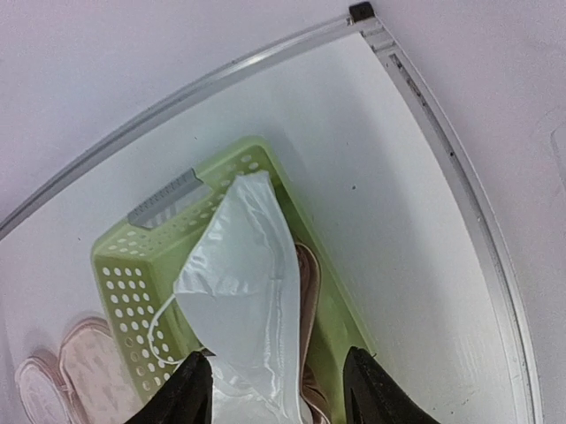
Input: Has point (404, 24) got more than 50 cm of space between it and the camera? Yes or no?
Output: no
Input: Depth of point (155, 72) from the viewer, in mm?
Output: approx. 351 mm
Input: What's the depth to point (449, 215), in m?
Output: approx. 0.253 m
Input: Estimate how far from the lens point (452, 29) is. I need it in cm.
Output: approx. 19.8 cm
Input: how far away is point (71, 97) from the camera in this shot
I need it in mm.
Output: approx. 325 mm
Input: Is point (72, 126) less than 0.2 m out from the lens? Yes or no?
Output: no
